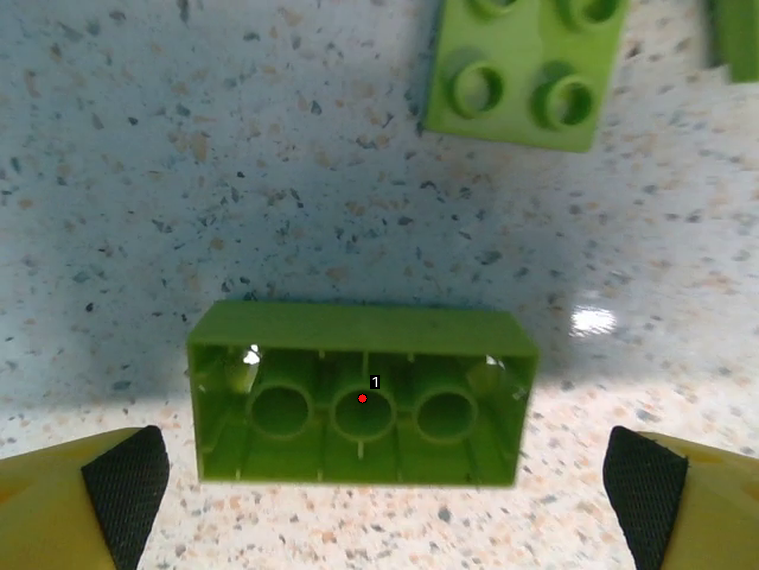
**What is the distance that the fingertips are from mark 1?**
1.2 centimetres

